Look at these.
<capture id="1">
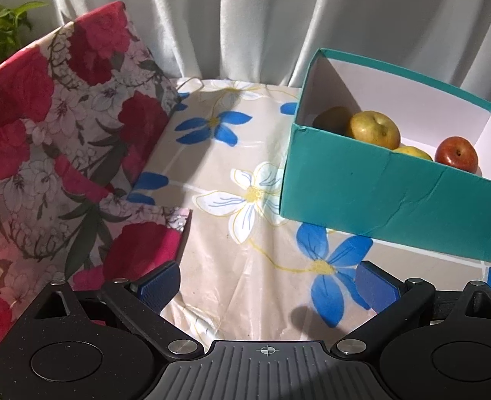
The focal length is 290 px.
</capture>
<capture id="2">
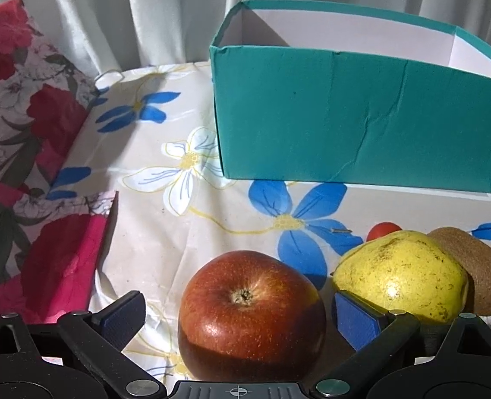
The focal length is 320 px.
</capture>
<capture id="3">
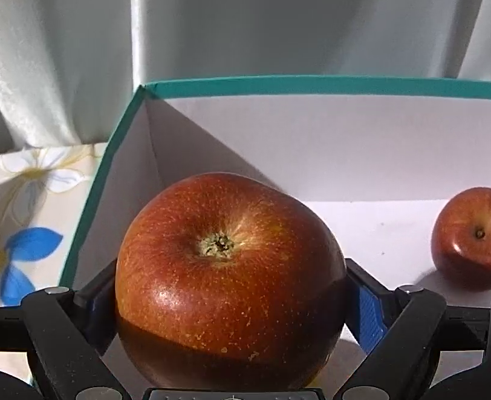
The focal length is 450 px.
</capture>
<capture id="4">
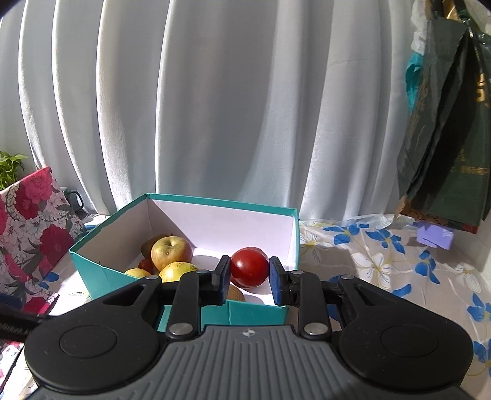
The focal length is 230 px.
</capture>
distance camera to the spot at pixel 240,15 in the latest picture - 342 millimetres
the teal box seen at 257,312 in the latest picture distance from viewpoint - 191 millimetres
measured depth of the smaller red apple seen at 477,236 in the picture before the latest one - 254 millimetres
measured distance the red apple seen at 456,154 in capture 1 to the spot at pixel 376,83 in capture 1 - 146 millimetres
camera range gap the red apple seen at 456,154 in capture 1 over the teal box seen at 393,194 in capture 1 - 73 millimetres
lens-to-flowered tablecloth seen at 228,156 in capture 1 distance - 346 millimetres
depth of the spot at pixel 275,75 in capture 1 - 464 millimetres
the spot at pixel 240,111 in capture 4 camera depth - 445 millimetres
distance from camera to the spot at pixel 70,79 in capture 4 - 352 millimetres
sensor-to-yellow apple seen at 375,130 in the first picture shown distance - 297 millimetres
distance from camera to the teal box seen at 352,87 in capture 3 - 270 millimetres
